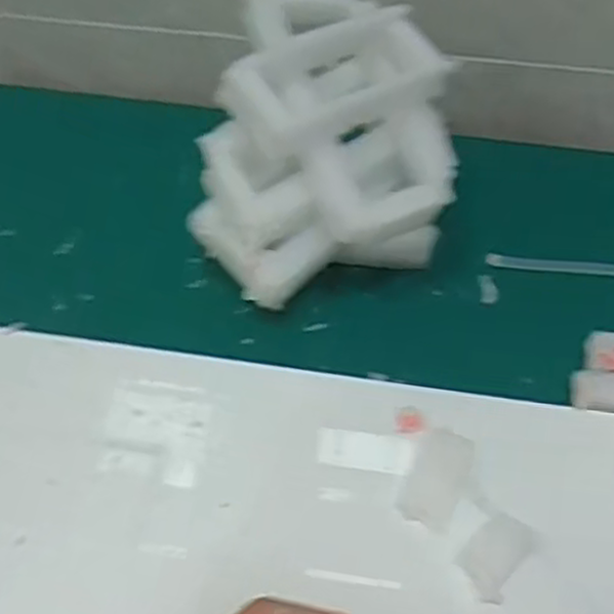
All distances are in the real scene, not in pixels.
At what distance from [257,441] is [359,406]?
0.065 meters

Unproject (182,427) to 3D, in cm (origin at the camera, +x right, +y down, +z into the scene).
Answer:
(-7.3, 7.1, 46.6)

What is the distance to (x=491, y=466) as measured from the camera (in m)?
0.450

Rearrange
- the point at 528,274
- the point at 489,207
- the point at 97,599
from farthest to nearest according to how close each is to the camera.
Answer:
the point at 489,207 → the point at 528,274 → the point at 97,599

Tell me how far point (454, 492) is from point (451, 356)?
0.103 metres

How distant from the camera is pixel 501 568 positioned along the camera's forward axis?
42.0 cm

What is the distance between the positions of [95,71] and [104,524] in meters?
0.419

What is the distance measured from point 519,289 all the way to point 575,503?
165 millimetres

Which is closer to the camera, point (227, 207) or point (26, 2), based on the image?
point (227, 207)

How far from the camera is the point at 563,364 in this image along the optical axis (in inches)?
19.77

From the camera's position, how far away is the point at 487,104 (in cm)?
65.6

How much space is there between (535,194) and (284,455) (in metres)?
0.405

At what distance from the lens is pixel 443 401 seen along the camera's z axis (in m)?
0.476

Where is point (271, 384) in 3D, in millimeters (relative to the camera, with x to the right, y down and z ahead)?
(-22, 48, 488)

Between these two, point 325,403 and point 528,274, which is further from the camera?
point 528,274

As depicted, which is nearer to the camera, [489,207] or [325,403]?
[325,403]

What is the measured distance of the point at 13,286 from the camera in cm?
55.7

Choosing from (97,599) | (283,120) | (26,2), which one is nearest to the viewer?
(97,599)

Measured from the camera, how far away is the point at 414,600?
40.7 cm

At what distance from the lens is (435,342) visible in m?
0.516

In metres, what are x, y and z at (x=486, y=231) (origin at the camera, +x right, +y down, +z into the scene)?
(0.170, -0.072, 0.746)

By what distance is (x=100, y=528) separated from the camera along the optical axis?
426 millimetres

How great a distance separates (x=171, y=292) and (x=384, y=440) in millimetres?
193
